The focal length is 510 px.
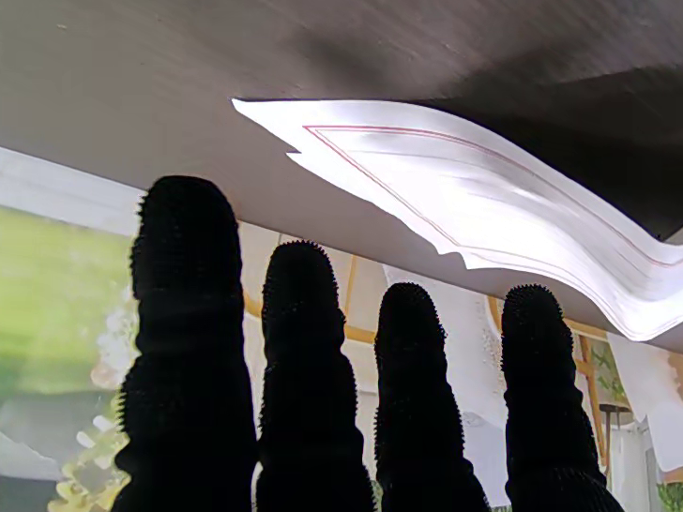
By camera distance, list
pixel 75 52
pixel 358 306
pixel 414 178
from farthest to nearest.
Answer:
pixel 358 306
pixel 414 178
pixel 75 52

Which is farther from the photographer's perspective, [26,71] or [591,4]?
[26,71]

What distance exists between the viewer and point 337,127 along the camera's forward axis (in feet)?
0.487

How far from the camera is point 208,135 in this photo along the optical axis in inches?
7.76

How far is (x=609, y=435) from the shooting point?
67.9 centimetres

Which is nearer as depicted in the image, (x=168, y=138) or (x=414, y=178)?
(x=414, y=178)

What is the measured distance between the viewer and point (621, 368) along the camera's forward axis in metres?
0.723

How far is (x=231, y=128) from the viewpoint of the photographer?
0.599 feet

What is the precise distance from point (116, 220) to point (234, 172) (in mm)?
171

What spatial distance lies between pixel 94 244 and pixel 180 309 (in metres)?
0.319

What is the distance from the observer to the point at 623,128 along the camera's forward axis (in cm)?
10.8

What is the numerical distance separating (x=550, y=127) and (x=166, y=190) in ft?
0.280

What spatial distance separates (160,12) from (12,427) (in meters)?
0.311

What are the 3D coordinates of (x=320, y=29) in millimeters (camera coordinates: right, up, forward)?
(-4, 45, 103)

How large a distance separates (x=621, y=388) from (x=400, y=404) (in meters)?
0.745

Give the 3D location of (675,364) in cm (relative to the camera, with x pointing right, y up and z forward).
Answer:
(57.6, -18.8, 82.5)

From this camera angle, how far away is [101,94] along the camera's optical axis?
0.181 meters

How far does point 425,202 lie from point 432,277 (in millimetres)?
310

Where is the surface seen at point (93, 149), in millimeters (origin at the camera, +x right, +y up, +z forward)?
(-125, 55, 278)

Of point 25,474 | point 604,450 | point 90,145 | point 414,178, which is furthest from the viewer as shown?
point 604,450

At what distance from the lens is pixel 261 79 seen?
0.439ft

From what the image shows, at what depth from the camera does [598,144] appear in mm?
120
